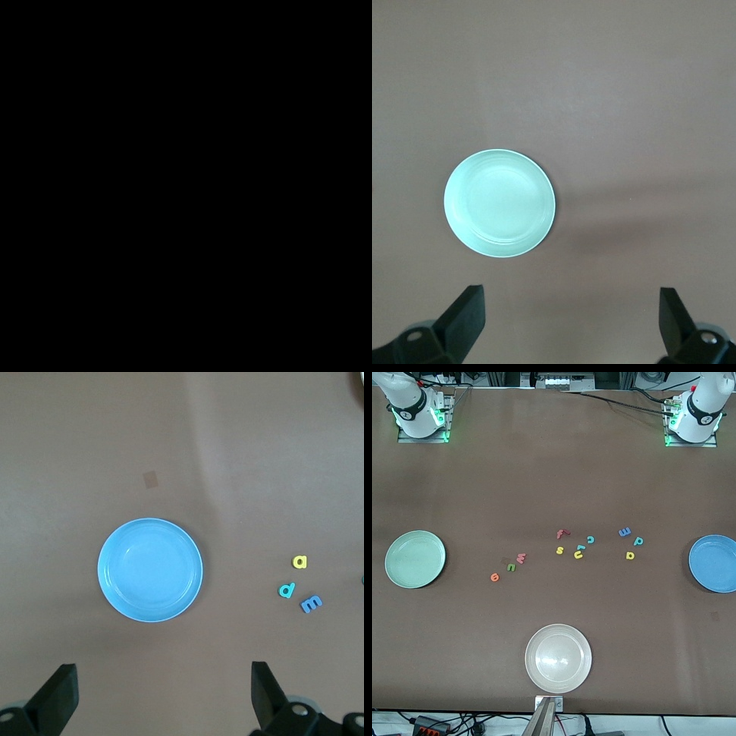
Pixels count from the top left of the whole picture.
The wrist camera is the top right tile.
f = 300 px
Can you tell how far the green plate at 500,203 is from the camera?
[A] 55.0cm [B] 85.4cm
=> A
How wide is the green plate at 500,203, so I know how far to open the claw?
[A] 59.7cm [B] 19.9cm [C] 11.5cm [D] 34.5cm
=> B
